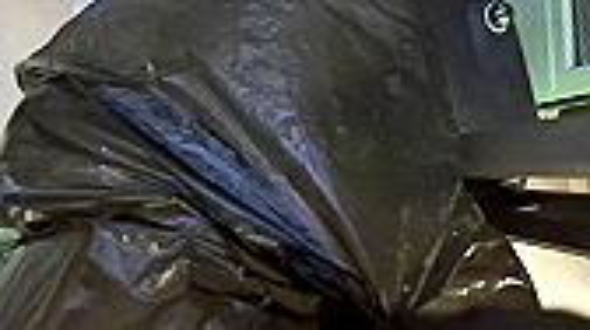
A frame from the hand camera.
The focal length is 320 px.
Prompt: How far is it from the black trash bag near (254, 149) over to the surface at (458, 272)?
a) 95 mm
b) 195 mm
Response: a) 95 mm

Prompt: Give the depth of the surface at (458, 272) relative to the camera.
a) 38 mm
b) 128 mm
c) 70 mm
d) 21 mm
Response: b) 128 mm

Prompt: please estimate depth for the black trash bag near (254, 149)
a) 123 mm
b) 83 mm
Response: a) 123 mm

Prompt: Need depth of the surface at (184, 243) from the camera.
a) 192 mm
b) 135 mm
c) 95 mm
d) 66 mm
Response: b) 135 mm

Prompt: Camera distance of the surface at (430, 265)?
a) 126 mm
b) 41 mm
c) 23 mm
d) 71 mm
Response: a) 126 mm

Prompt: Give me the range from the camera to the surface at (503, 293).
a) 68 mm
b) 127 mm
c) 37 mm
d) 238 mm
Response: b) 127 mm

